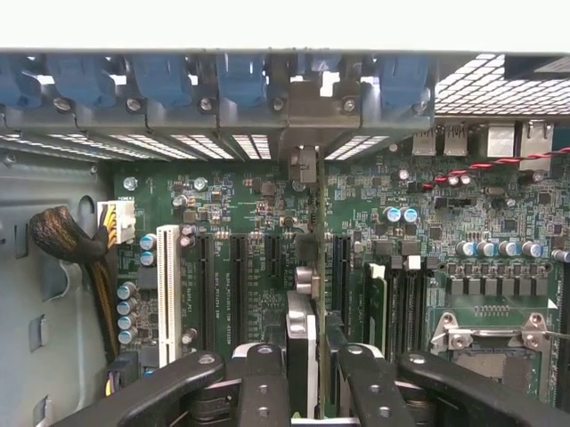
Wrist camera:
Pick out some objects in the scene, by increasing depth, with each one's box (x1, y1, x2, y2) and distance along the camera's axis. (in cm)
1. black cable bundle: [29, 206, 119, 363]; 14.3 cm
2. red black twisted wire: [423, 147, 570, 191]; 16.5 cm
3. green computer motherboard: [115, 150, 570, 404]; 19.5 cm

